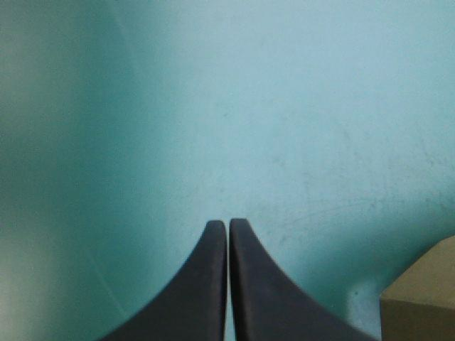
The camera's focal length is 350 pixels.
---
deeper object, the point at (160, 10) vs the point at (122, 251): The point at (160, 10)
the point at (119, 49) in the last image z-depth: 36.4 cm
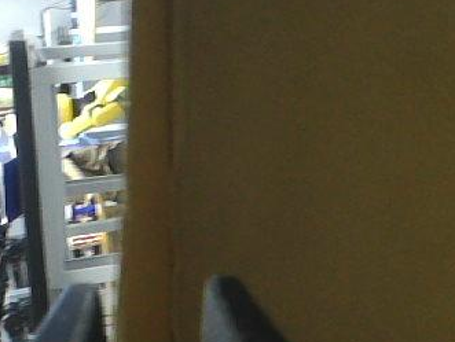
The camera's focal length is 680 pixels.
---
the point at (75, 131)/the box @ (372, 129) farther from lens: The point at (75, 131)
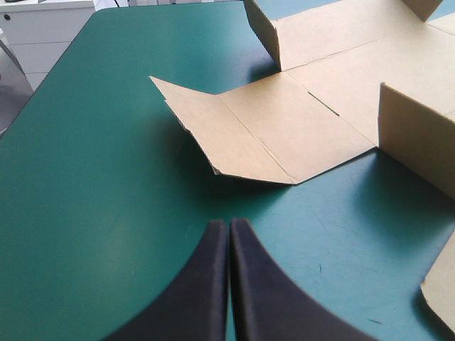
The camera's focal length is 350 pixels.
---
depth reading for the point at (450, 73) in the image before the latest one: 22.6 cm
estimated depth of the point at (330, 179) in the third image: 34.6 cm
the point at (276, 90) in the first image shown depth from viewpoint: 39.5 cm
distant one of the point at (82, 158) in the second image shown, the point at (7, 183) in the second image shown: The point at (82, 158) in the second image shown
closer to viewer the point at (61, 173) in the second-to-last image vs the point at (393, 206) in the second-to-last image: The point at (393, 206) in the second-to-last image
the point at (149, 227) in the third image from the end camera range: 32.4 cm
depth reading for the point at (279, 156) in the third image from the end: 37.4 cm
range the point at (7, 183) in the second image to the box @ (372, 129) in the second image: 201.2 cm
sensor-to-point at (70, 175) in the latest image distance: 37.3 cm
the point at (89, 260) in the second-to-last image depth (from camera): 196.3 cm
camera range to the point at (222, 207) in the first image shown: 34.5 cm
